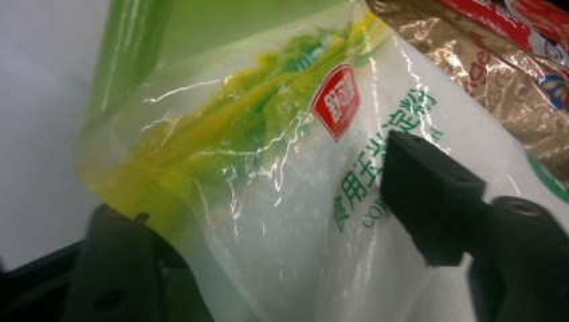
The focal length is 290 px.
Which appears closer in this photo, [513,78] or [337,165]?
[337,165]

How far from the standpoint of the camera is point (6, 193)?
0.08m

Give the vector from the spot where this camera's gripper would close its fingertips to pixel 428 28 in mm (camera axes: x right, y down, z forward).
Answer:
(70, -76, 49)

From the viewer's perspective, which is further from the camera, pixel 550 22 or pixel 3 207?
pixel 550 22

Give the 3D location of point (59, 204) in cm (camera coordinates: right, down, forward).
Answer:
(-6.7, 1.3, 8.6)

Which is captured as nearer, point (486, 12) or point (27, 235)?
point (27, 235)

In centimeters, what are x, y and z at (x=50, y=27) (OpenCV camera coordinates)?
(-8.7, -5.0, 10.7)

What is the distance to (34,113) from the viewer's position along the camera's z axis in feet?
0.31

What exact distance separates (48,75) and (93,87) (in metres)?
0.01

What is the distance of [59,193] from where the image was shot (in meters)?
0.09

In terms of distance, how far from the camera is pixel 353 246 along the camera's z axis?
0.289 feet

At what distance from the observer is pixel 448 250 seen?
0.07 metres

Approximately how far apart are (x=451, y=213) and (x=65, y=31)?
143mm

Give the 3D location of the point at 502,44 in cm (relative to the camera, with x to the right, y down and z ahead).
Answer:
(13.1, -7.0, 17.4)

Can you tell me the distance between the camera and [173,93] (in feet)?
0.30

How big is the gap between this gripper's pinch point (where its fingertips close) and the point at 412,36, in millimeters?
103

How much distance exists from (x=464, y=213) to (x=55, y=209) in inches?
4.41

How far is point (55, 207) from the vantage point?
8.5cm

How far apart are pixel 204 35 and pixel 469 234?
10.5 cm

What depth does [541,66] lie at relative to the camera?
173 mm

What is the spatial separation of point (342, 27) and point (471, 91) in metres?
0.09

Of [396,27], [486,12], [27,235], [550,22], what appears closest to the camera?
[27,235]

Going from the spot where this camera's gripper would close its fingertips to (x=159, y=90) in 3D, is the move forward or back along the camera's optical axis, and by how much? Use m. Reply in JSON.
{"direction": "back", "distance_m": 0.020}

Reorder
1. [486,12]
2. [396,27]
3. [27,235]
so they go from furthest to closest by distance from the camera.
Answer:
1. [486,12]
2. [396,27]
3. [27,235]

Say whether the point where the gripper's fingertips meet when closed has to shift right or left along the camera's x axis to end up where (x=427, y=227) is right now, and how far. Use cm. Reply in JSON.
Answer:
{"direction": "right", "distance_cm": 2.8}

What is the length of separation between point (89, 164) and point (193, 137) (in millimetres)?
32

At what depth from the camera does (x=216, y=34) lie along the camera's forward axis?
111mm
